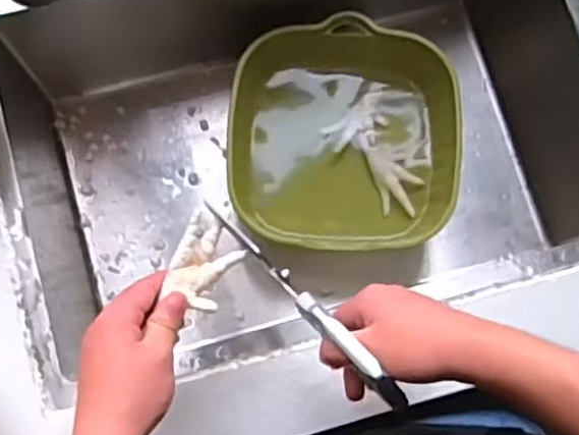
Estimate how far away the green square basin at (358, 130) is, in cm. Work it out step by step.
Edges: (226, 130), (463, 130)
True size ≈ 26.4 cm
Size in the image = 463 - 226 = 237 px
Focal length ≈ 690 px
Depth = focal length × true size / size in the image = 690 × 26.4 / 237 = 76.9 cm
